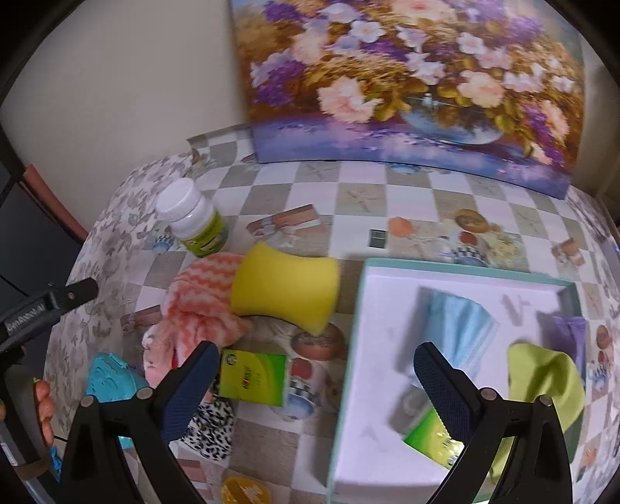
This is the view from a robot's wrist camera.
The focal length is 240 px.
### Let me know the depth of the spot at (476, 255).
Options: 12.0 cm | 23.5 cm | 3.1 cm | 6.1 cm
23.5 cm

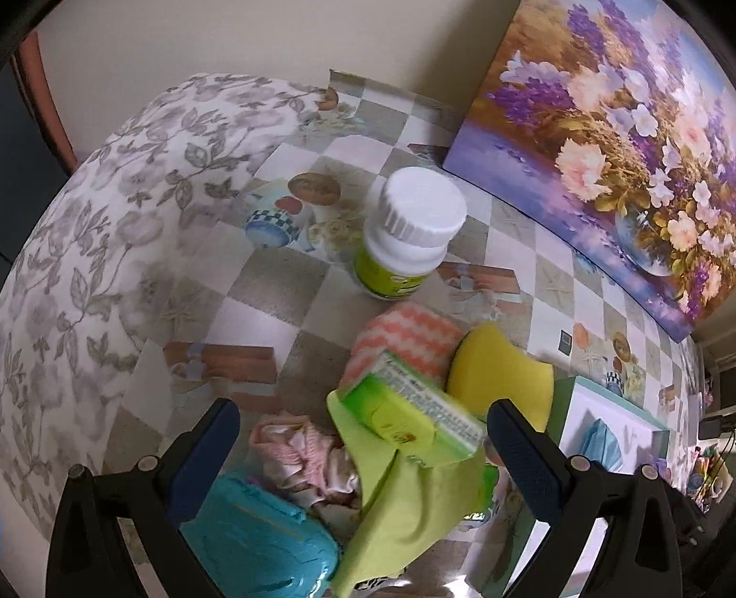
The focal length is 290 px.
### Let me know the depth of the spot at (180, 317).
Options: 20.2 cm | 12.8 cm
20.2 cm

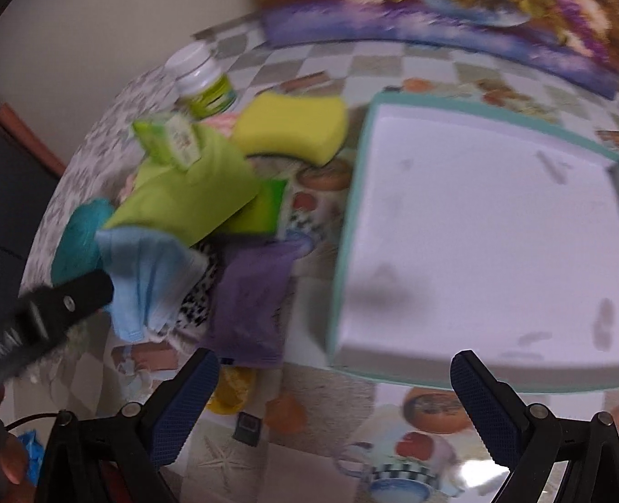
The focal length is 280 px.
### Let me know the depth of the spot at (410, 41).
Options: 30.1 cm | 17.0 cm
30.1 cm

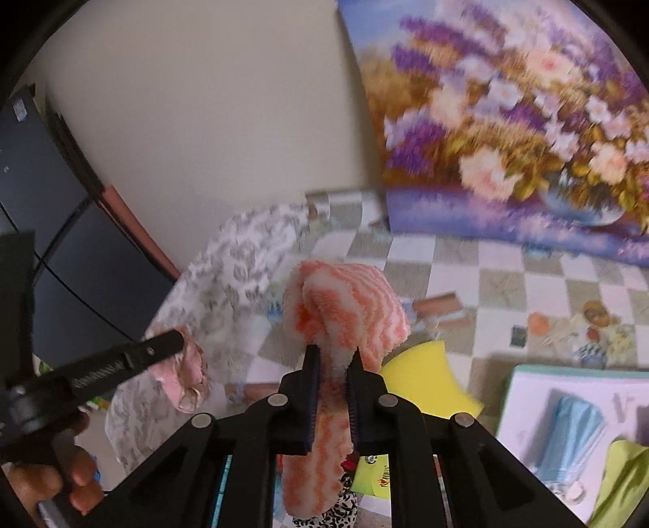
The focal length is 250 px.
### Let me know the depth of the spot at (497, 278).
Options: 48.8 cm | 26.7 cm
26.7 cm

